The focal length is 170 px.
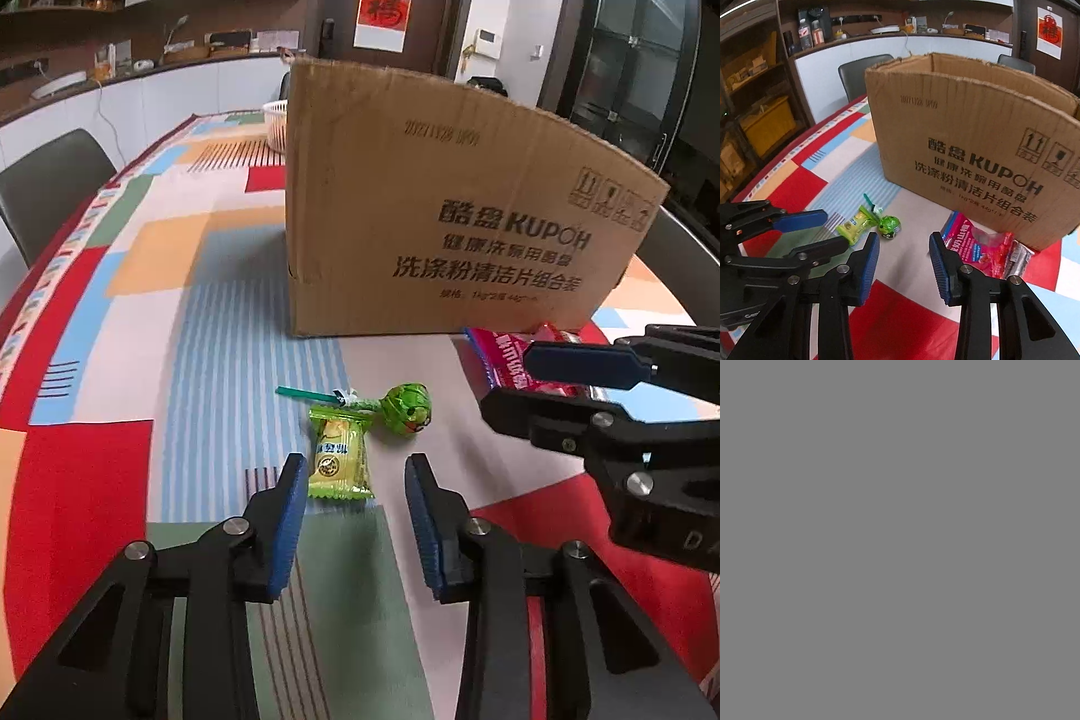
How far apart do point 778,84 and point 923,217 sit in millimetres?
1691

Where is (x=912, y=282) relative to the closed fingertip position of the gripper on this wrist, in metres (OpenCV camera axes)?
(0.007, 0.055, 0.018)

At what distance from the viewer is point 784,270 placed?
0.262 ft

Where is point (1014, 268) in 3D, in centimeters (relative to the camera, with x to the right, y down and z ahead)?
(11.4, 8.5, 12.4)

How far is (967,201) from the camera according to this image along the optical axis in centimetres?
16.2

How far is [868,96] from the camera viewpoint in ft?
0.474

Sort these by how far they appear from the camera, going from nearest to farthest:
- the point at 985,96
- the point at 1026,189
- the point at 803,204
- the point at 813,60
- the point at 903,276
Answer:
1. the point at 985,96
2. the point at 1026,189
3. the point at 903,276
4. the point at 803,204
5. the point at 813,60

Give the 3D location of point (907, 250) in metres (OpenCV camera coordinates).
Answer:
(0.008, 0.074, 0.168)

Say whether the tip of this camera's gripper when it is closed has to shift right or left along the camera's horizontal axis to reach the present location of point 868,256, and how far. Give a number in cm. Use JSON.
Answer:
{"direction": "left", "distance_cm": 2.2}

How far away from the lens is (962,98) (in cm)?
9.6

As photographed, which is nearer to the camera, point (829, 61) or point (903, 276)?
point (903, 276)

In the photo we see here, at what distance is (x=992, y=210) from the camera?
147mm

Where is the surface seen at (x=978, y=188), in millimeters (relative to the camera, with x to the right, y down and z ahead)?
(69, 7, 141)

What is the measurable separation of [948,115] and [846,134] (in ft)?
0.899

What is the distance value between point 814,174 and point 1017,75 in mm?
338

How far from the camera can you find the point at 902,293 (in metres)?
0.138

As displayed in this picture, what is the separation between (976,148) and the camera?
0.378ft

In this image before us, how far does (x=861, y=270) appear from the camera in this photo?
0.249ft

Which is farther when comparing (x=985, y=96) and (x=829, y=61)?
(x=829, y=61)

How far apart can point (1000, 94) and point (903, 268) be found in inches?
6.62

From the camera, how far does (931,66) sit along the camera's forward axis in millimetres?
212

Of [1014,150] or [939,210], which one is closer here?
[1014,150]

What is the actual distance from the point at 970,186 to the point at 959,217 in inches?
1.68

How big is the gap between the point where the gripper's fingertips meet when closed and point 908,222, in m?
0.065

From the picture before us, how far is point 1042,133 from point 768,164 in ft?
1.500

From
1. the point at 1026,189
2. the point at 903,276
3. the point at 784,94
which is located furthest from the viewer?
the point at 784,94

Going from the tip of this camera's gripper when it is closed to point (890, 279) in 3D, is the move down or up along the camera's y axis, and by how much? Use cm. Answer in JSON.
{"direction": "down", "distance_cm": 5.4}
